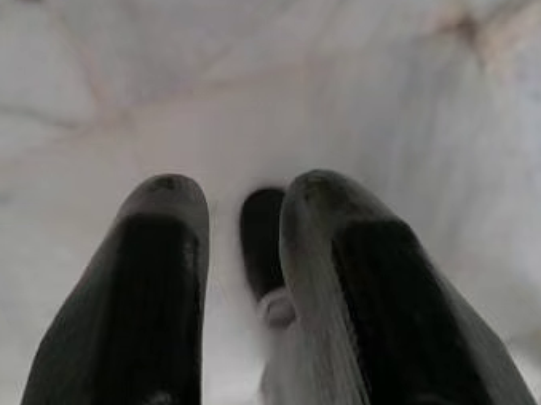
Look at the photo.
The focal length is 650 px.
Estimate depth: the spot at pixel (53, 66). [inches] 26.6in.
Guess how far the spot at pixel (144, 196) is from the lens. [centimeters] 8.4cm.
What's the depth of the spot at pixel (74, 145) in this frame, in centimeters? 67.7cm.
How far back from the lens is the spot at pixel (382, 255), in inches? 2.8in.
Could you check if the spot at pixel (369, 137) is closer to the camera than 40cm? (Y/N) N.
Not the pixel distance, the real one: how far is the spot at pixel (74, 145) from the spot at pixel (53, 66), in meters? 0.090m.
